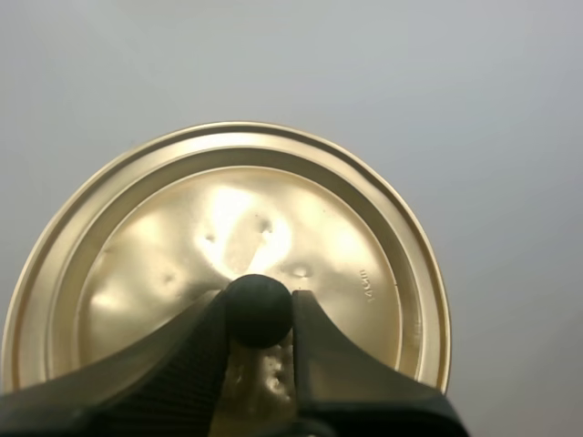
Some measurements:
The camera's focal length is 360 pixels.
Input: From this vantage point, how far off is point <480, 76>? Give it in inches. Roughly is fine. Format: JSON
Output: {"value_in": 15}
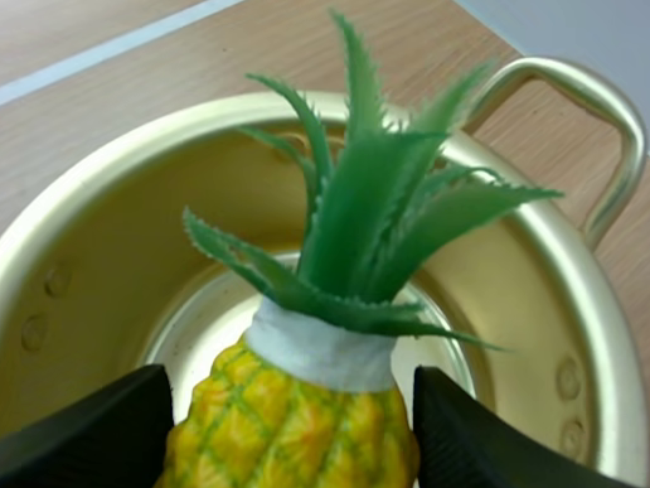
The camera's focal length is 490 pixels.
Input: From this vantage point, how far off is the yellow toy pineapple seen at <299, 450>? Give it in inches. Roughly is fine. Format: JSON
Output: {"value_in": 3}
